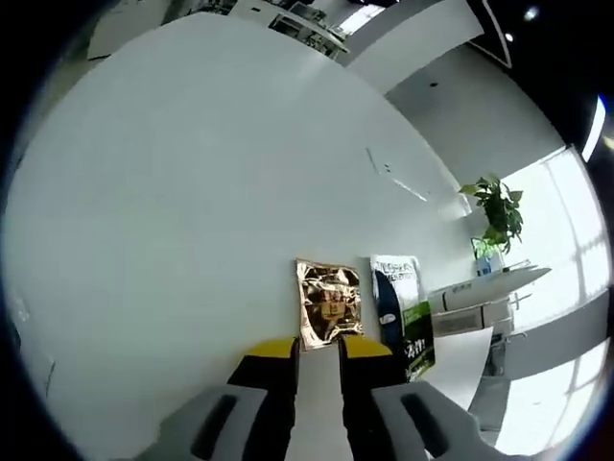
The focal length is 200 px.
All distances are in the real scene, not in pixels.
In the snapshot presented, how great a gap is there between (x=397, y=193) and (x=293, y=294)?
0.246m

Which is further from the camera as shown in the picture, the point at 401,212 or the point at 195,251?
the point at 401,212

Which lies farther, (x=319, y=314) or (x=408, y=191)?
(x=408, y=191)

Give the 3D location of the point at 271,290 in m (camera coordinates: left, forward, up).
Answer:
(0.027, 0.120, -0.029)

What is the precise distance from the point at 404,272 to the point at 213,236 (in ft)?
0.655

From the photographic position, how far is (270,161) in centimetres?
15.5

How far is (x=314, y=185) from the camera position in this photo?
0.177m

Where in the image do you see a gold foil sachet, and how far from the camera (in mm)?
[326, 302], 142 mm

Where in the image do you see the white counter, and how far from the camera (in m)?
(192, 211), 0.104 m

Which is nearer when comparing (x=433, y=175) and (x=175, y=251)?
(x=175, y=251)

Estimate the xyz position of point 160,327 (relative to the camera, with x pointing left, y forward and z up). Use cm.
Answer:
(7.8, 7.3, -4.2)

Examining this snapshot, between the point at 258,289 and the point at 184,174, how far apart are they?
0.291ft

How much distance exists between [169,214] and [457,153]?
267.3cm

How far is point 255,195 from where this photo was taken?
0.136 meters

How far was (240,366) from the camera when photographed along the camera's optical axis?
7.4cm

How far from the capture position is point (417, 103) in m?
2.030

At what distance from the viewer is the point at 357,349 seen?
0.091m

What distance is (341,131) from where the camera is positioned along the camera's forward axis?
0.843ft

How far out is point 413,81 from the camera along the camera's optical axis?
6.495ft
